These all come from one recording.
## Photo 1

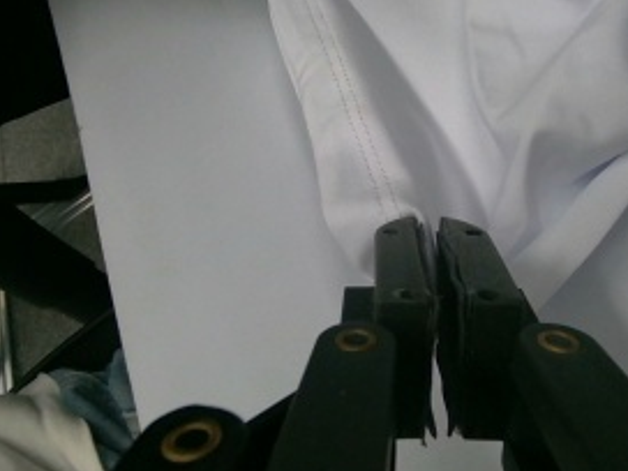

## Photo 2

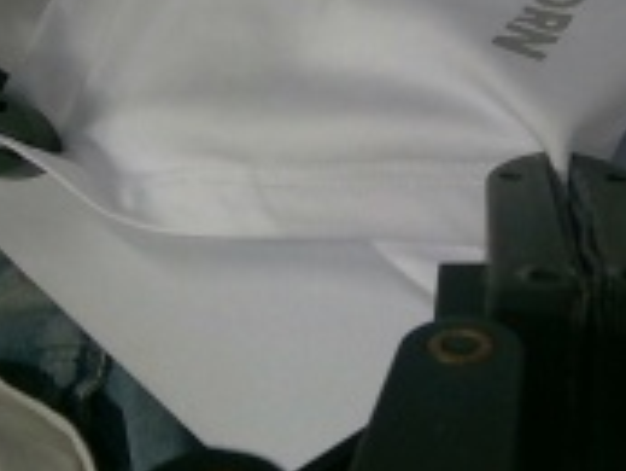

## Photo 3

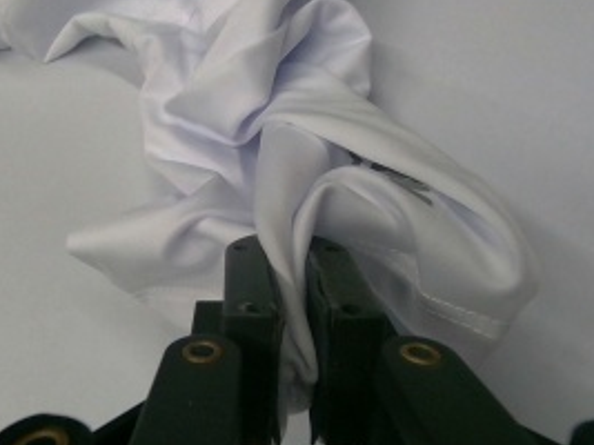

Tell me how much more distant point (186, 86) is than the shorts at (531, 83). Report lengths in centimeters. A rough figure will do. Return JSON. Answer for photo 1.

{"value_cm": 11}

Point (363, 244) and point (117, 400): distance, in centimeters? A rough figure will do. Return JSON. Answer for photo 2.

{"value_cm": 21}

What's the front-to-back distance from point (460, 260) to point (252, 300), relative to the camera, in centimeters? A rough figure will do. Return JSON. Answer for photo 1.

{"value_cm": 8}

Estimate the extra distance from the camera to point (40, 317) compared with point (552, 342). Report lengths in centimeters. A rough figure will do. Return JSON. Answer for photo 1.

{"value_cm": 117}

